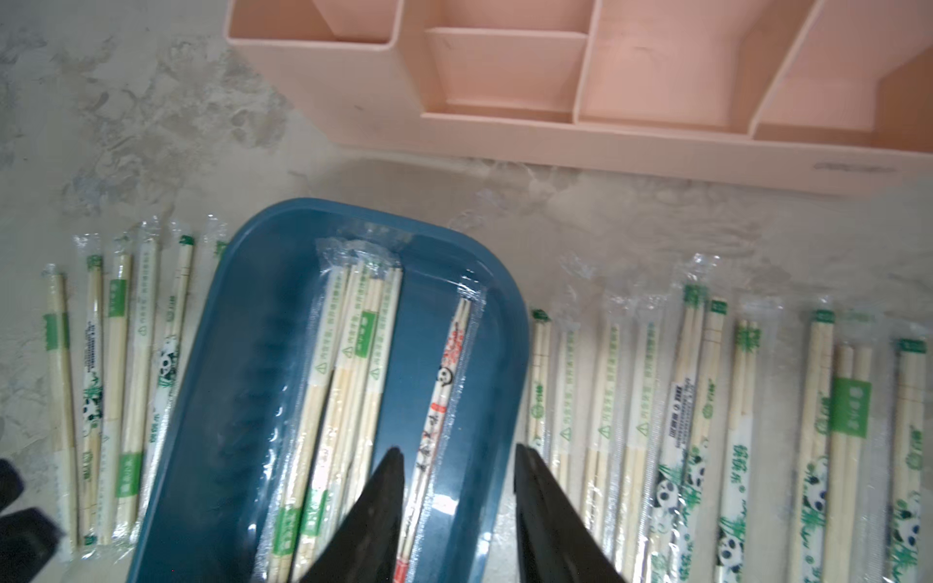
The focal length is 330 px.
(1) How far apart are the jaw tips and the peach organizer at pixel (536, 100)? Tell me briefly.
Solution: Around 7.2 inches to the peach organizer at pixel (536, 100).
